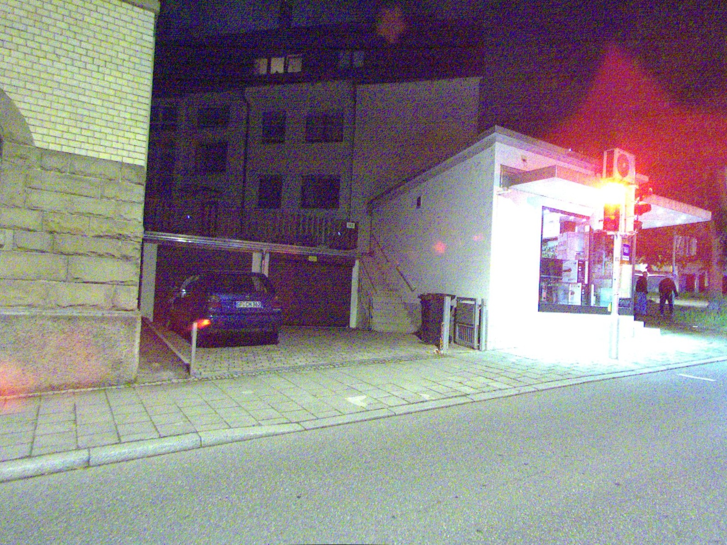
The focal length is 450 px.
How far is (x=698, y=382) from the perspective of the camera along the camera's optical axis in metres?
6.99

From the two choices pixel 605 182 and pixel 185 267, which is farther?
pixel 185 267

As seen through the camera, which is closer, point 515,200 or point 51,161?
point 51,161

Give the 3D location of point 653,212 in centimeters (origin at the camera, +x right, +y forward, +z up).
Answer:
(711, 1140, 142)

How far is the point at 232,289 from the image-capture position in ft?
26.2

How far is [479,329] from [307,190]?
1285 centimetres

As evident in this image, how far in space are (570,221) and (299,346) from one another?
743 cm

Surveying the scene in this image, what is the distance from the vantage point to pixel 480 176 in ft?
31.3

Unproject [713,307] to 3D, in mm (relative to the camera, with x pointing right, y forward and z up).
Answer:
(12403, 16544, -1214)

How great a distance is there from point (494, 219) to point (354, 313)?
596 centimetres

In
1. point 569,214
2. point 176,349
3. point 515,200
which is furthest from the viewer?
point 569,214

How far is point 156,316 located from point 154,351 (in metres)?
4.87

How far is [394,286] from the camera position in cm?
1400

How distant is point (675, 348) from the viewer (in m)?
9.77

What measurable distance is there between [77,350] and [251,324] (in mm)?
3297

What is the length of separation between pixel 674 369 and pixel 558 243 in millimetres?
4180

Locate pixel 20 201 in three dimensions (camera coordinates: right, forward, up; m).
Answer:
(-3.85, 4.84, 0.76)

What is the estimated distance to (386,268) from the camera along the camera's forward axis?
1476 centimetres

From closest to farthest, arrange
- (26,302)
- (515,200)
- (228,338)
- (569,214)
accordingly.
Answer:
(26,302) → (228,338) → (515,200) → (569,214)

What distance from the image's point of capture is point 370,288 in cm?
1359

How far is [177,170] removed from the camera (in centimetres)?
1925

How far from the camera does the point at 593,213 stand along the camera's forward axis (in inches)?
374

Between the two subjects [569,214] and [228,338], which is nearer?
[228,338]
